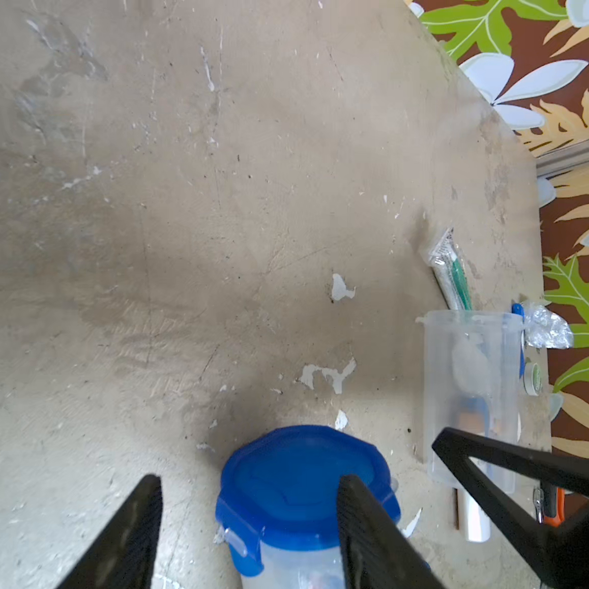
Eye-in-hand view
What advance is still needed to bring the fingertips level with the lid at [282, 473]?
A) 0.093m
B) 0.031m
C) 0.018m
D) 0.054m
D)
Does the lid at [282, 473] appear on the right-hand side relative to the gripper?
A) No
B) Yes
B)
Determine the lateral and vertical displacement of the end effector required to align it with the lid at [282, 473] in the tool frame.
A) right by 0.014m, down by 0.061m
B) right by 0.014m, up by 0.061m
A)
